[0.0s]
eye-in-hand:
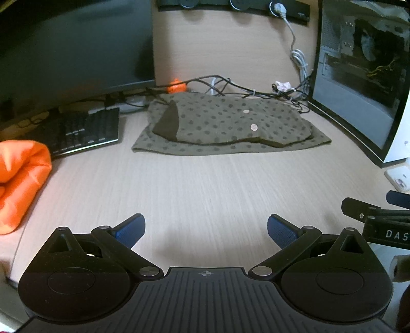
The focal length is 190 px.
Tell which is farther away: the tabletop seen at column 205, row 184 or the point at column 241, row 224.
The tabletop seen at column 205, row 184.
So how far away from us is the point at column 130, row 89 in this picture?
Approx. 42.1 centimetres.
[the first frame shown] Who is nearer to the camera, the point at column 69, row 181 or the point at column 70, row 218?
The point at column 70, row 218.
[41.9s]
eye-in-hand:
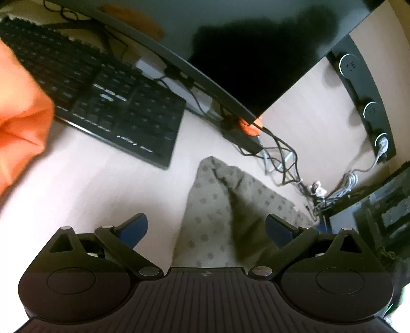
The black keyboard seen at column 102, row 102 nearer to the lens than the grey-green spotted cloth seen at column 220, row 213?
Yes.
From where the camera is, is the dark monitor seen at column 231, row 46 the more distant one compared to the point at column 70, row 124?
Yes.
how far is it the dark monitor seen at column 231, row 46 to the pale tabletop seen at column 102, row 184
Approx. 24.0 centimetres.
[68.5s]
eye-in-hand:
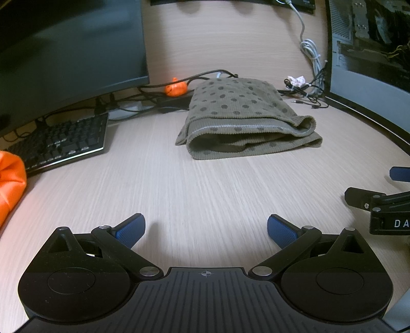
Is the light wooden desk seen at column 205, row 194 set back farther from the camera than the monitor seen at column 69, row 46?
No.
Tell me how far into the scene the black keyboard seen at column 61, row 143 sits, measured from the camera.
Approx. 28.3 centimetres.
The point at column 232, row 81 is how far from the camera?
Approx. 35.7 centimetres.
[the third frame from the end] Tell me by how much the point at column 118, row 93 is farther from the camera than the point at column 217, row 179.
Approx. 20.5 centimetres.
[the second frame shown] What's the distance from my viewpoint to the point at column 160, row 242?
Approx. 19.7 centimetres.
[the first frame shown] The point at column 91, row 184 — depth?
Approx. 28.0 centimetres.
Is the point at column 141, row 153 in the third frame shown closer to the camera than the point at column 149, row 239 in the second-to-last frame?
No.
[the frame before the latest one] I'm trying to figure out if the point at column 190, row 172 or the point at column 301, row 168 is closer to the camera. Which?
The point at column 190, row 172.
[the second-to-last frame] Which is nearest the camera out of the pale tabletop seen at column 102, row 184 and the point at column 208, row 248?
The pale tabletop seen at column 102, row 184.
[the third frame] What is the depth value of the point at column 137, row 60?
Approx. 31.9 centimetres.
